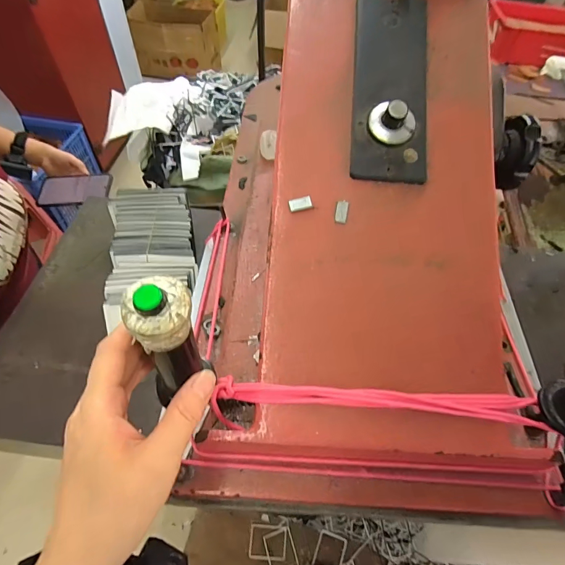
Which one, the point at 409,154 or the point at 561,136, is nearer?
the point at 409,154

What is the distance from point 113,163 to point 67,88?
1.345 feet

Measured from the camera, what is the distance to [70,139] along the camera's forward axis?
179.6 cm

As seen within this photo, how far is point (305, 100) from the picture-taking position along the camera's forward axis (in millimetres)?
356

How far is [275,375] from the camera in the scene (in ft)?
1.02

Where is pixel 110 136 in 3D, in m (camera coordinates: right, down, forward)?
(-0.520, -0.442, 1.137)

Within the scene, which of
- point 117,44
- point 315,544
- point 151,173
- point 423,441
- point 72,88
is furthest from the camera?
point 117,44

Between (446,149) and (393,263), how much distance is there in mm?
124

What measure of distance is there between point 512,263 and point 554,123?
1.06 metres

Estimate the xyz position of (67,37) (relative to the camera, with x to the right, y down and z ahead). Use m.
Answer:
(-0.953, -1.085, 1.669)

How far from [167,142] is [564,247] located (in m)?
1.19

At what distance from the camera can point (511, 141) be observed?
0.39 m

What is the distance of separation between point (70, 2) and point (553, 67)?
197.3 cm

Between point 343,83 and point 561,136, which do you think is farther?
point 561,136

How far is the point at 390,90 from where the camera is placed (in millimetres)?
349

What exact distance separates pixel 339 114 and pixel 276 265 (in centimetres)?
15.6

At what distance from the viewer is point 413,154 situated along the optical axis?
33.6cm

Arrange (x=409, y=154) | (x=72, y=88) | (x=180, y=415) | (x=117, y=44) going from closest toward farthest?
(x=180, y=415)
(x=409, y=154)
(x=72, y=88)
(x=117, y=44)

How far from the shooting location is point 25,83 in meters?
1.70

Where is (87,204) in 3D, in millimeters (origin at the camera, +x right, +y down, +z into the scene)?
(-355, -142, 683)

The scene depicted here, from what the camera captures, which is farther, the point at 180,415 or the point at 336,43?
the point at 336,43

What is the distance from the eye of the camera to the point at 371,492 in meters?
0.32

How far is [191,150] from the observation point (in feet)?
3.63
